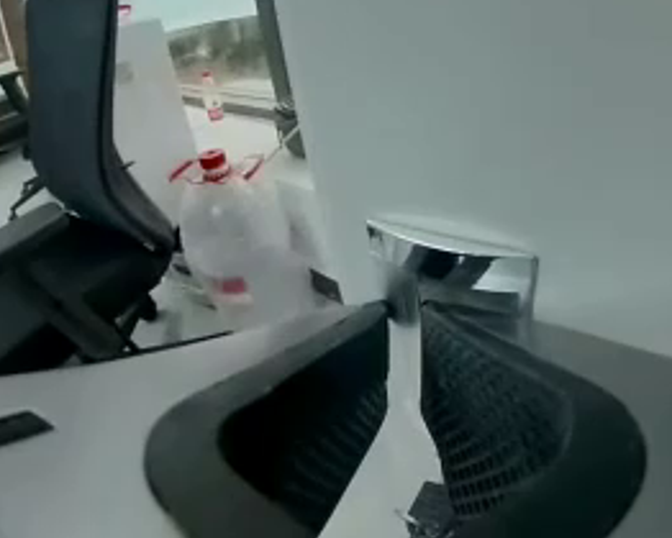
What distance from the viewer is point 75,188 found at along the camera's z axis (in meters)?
0.742

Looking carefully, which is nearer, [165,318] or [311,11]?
[311,11]

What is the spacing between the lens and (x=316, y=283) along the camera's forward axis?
1.190 meters

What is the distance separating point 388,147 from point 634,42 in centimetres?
7.0

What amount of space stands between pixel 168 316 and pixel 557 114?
1.368 m

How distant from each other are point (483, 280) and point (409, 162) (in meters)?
0.040

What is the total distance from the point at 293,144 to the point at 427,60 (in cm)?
98.3

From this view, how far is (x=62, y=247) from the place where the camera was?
2.380 ft

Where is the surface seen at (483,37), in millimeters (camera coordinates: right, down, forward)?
(34, -53, 75)

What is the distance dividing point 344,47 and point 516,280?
82 millimetres

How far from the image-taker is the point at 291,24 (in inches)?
3.97

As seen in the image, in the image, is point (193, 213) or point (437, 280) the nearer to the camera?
point (437, 280)

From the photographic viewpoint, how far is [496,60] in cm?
7.7

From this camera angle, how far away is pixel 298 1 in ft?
0.312

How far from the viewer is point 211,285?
1049mm

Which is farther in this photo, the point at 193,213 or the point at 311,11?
the point at 193,213

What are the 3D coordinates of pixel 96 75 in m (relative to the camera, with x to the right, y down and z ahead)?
(-0.441, -0.302, 0.591)

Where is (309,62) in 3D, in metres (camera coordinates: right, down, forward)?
(-0.010, -0.060, 0.105)

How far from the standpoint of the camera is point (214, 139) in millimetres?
1354

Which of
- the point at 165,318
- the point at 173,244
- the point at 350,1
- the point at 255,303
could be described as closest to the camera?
the point at 350,1

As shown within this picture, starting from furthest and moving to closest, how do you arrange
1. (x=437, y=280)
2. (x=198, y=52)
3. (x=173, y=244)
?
(x=198, y=52) > (x=173, y=244) > (x=437, y=280)

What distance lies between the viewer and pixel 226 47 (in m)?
1.508

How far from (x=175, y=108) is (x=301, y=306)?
0.708 m
